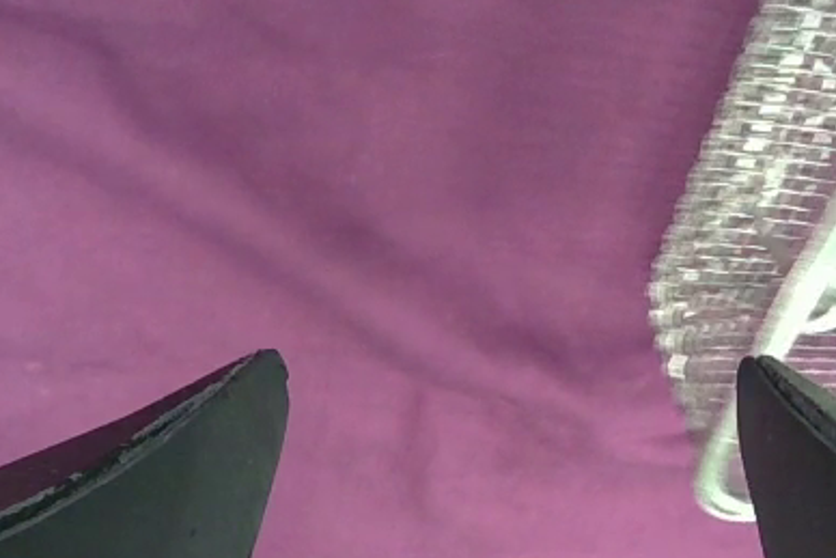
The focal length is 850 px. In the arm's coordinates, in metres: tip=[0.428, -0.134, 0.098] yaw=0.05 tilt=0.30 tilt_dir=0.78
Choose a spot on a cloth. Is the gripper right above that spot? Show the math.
Cloth: pixel (324, 57)
Spot straight below the gripper: (455, 144)
Gap right in the picture: about -0.027 m
Gap up in the picture: about 0.026 m
Picture right, in the arm's axes = (cos(yaw), sin(yaw)) = (cos(0.05), sin(0.05)) = (0.999, 0.050)
Picture up, in the arm's axes = (-sin(yaw), cos(yaw)) = (-0.050, 0.999)
Move = gap right * picture right + gap up * picture up = -0.027 * (0.999, 0.050) + 0.026 * (-0.050, 0.999) = (-0.028, 0.025) m
Goal = tip + move = (0.428, -0.134) + (-0.028, 0.025) = (0.400, -0.109) m
Length of the move = sqrt((-0.028)^2 + 0.025^2) = 0.038 m
Lined up (within 0.02 m)? 0.038 >= 0.02, so no
